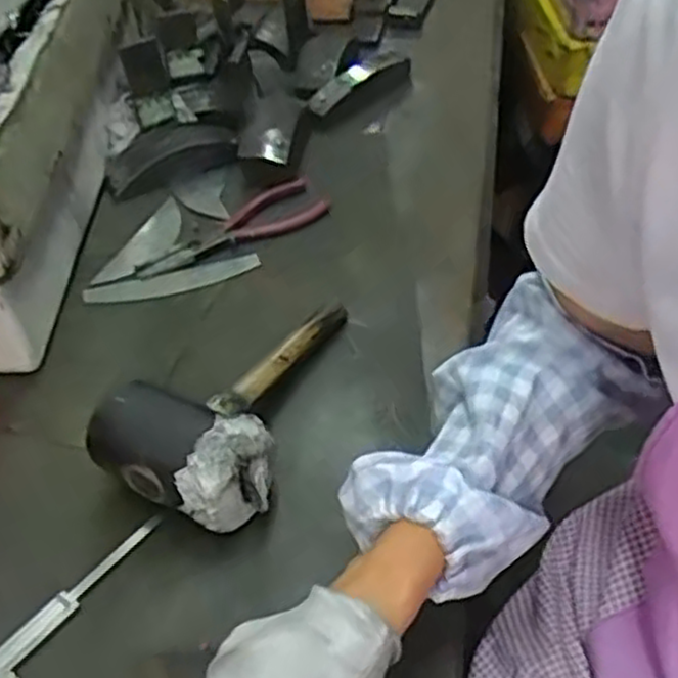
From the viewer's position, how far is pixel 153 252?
753 mm

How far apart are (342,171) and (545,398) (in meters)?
0.488

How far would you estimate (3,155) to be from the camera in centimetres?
57.4

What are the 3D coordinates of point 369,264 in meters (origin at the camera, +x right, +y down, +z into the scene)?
(0.028, -0.068, 0.732)

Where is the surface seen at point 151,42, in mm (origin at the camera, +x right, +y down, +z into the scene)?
(-197, -309, 854)

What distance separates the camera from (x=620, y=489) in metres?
0.569

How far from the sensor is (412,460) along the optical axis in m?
0.394

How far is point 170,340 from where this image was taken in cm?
67.8

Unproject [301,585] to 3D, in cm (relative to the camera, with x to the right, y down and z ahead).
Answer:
(-2.6, 16.8, 51.8)

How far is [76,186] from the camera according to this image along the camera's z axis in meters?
0.739

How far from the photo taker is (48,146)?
65.9 centimetres

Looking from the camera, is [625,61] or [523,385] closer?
[625,61]

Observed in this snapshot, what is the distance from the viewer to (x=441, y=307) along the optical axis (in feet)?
2.309

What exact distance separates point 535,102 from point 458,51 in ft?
1.413

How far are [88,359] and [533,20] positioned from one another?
1.048 m

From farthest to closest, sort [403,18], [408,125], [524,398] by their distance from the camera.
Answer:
1. [403,18]
2. [408,125]
3. [524,398]

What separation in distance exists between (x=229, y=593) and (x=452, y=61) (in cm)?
77.8

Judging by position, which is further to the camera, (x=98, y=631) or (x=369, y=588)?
(x=98, y=631)

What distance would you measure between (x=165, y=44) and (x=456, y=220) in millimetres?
380

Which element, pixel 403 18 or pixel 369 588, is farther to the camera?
pixel 403 18

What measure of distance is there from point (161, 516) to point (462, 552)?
0.238 m

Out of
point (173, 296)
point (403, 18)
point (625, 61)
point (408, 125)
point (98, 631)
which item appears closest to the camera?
point (625, 61)

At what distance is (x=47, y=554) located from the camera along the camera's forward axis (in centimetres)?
51.3
